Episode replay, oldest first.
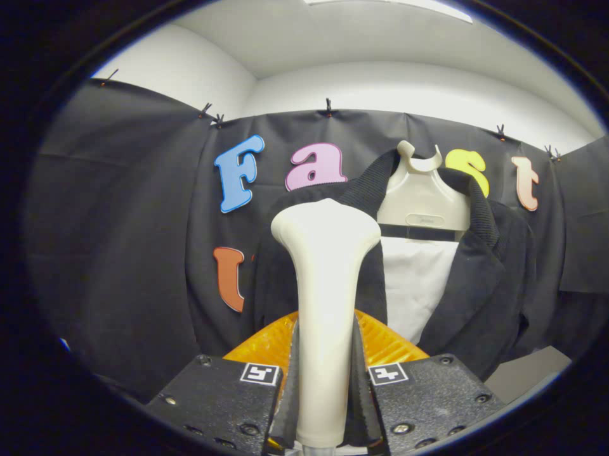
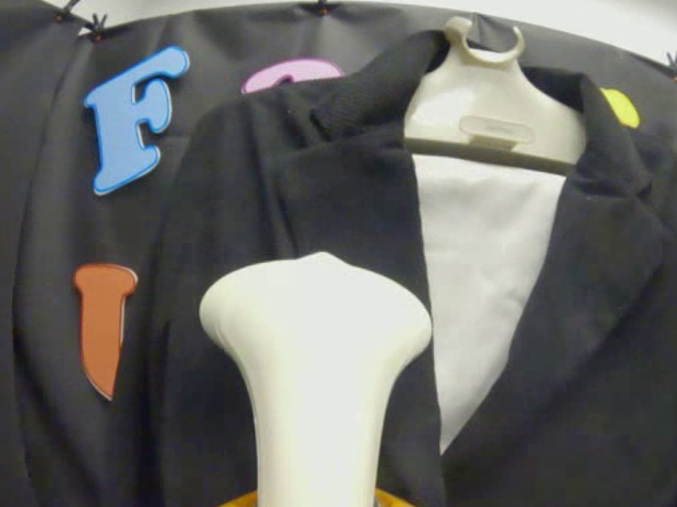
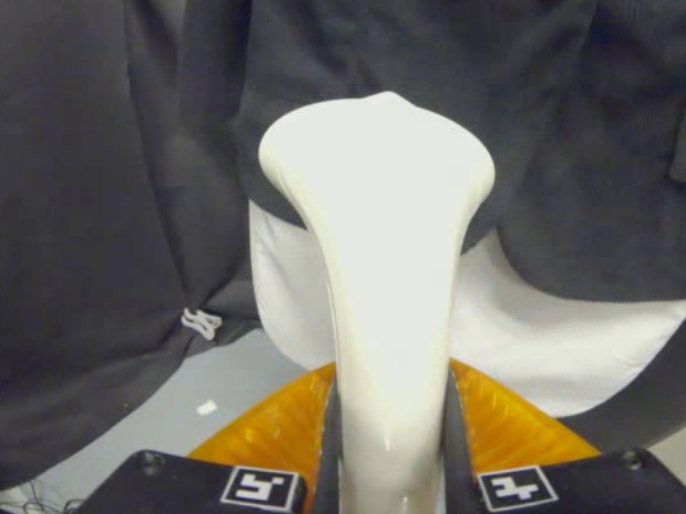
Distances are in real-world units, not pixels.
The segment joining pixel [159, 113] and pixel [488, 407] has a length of 28.5 inches.
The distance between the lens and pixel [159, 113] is 24.9 inches.
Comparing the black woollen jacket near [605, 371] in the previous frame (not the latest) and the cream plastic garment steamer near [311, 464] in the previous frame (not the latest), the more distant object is the black woollen jacket.
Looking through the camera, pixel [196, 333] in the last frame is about 30.2 inches away.
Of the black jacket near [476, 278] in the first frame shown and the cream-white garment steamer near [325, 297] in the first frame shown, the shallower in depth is the cream-white garment steamer.
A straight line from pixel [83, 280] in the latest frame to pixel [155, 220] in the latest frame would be 7.9 inches long.
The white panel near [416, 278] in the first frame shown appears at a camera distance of 6.9 inches.
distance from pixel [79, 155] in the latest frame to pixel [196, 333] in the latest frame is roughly 17.2 inches
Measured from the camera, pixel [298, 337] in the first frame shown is 3.8 inches away.
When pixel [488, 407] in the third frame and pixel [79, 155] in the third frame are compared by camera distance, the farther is pixel [79, 155] in the third frame.
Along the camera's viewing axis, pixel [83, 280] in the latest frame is 25.5 inches out.
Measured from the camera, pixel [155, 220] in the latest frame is 28.7 inches away.
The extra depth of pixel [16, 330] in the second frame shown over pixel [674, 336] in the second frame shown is 15.8 inches.
